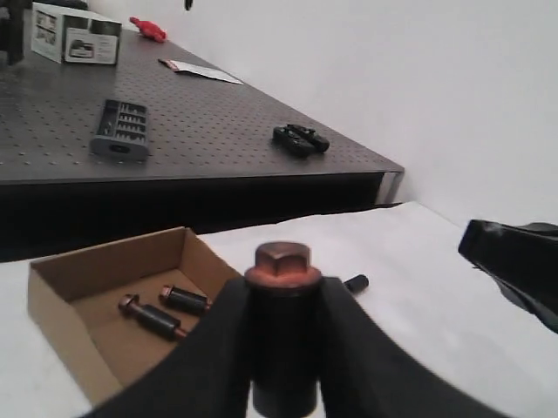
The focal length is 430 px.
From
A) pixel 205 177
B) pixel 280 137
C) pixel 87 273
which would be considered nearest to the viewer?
pixel 87 273

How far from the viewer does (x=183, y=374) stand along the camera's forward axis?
0.071m

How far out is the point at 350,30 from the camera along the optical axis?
0.929 metres

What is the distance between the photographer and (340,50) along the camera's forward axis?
0.956 m

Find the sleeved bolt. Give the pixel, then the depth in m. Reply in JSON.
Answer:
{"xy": [281, 259], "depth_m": 0.108}

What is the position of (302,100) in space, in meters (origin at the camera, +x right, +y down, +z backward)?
(0.056, -0.225, -1.071)

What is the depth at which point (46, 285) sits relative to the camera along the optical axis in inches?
12.66

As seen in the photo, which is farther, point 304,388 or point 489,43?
point 489,43

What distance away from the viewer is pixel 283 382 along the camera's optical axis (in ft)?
0.345

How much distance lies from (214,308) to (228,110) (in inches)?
32.48

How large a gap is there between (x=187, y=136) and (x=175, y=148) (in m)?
0.068

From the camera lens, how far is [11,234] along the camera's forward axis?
0.434 m

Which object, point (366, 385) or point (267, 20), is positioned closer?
point (366, 385)

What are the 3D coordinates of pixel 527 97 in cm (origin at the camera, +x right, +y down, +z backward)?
(39.6, -15.0, -69.6)

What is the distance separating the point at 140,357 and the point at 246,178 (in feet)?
1.008

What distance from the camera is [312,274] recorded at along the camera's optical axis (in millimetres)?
111

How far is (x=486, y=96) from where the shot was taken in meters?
0.742

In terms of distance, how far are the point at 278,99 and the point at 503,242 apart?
95.5cm
